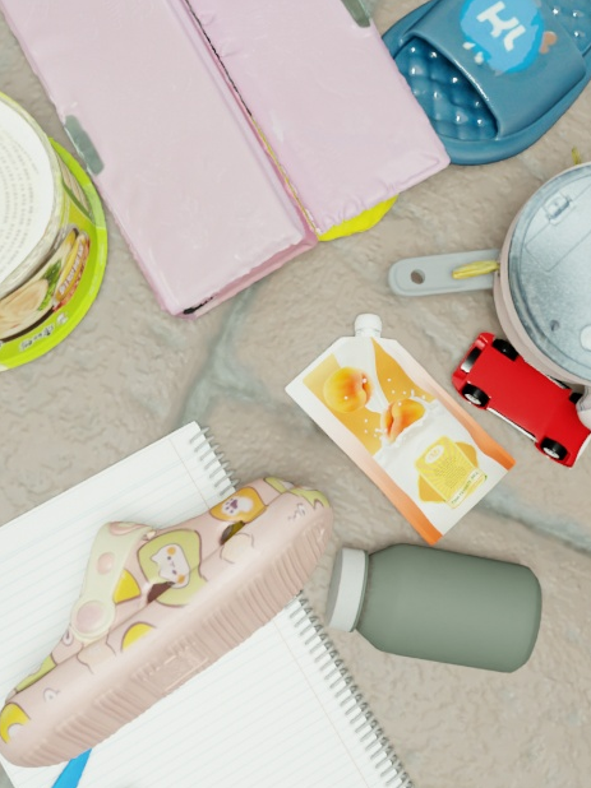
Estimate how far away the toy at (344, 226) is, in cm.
66.1
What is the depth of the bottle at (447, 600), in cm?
62.9
